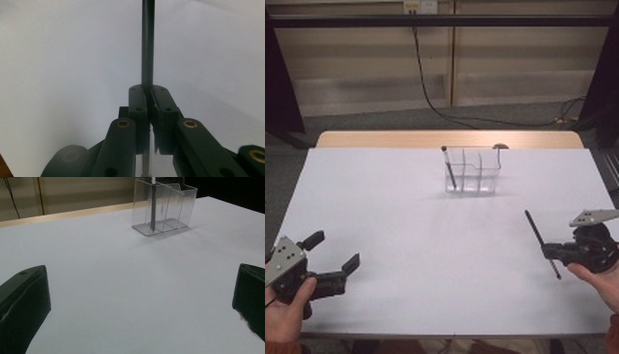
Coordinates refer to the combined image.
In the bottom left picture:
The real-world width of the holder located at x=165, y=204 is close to 13.1 centimetres.
